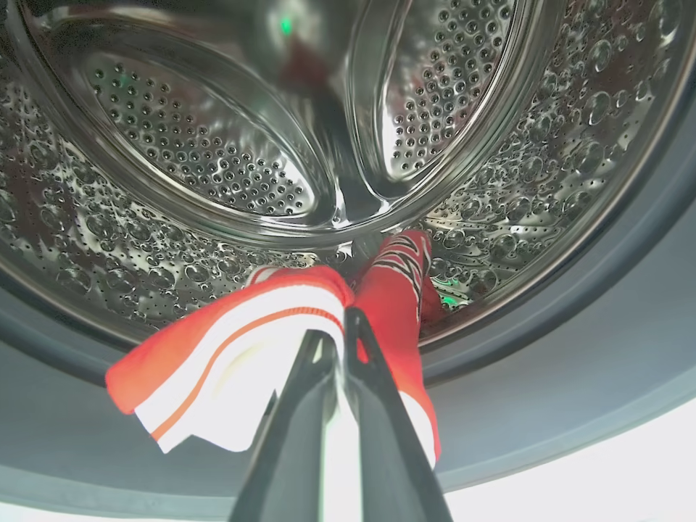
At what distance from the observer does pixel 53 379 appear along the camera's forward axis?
136mm

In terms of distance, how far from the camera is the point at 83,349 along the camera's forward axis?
0.516 feet

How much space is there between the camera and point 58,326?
0.496ft

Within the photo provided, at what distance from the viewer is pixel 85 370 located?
152 millimetres
